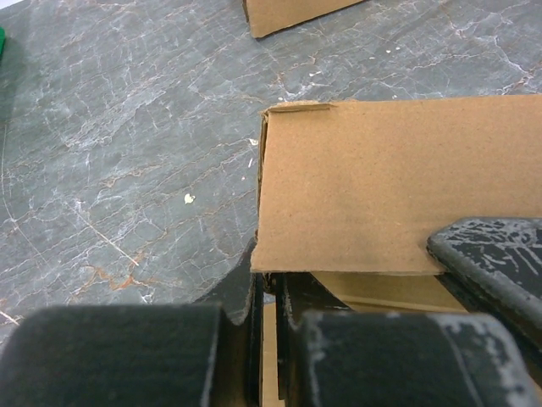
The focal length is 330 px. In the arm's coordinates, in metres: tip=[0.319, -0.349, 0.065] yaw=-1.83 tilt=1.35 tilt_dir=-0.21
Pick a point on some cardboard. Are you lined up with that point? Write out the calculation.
Cardboard: at (360, 178)
Going straight down, the gripper lands at: (290, 278)
Gap right in the image ≈ 0.038 m
Gap up in the image ≈ 0.000 m
Image right, in the arm's axes = (cos(yaw), sin(yaw)) = (cos(-1.83), sin(-1.83)) = (-0.256, -0.967)
Image up, in the arm's axes = (-sin(yaw), cos(yaw)) = (0.967, -0.256)
Move = gap right * image right + gap up * image up = 0.038 * (-0.256, -0.967) + 0.000 * (0.967, -0.256) = (-0.010, -0.037) m
Target = tip + move = (0.319, -0.349) + (-0.010, -0.037) = (0.309, -0.386) m
Distance to move = sqrt((-0.010)^2 + (-0.037)^2) = 0.038 m
Lined up (within 0.02 m)? 0.038 >= 0.02, so no
